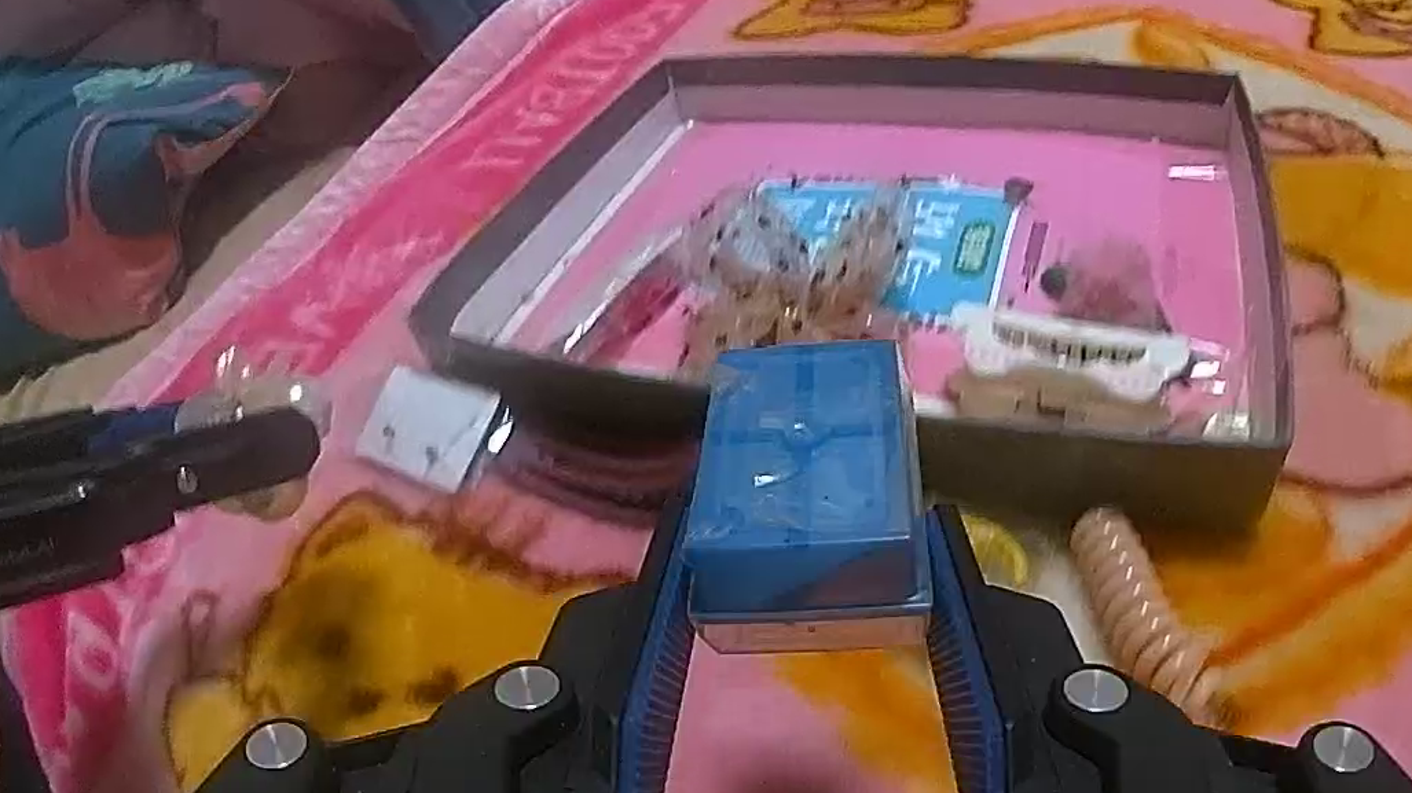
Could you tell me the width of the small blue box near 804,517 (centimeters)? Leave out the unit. 3
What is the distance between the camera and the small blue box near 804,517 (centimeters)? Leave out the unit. 10
